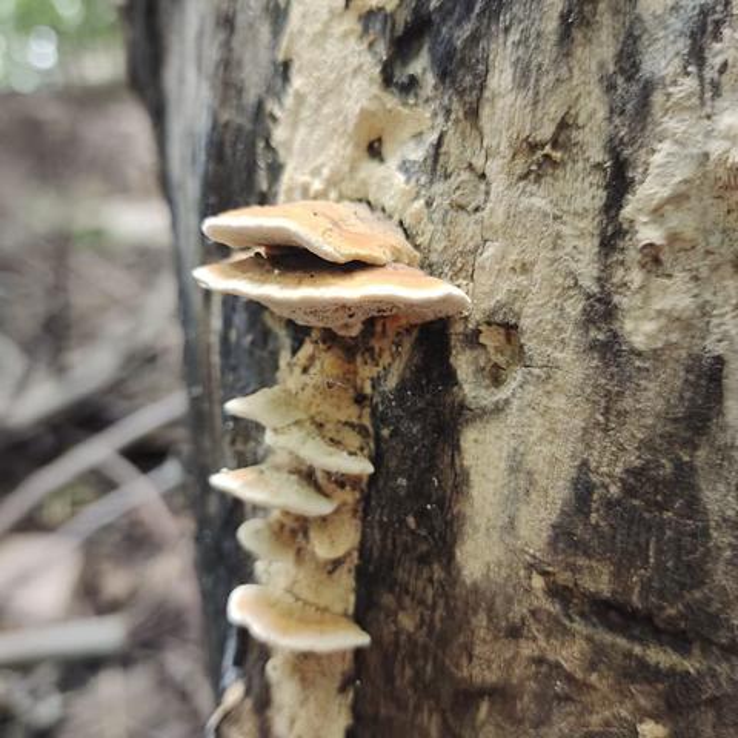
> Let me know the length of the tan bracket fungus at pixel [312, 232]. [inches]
1.6
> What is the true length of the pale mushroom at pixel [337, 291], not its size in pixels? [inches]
2.0
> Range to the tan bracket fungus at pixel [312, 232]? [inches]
8.0
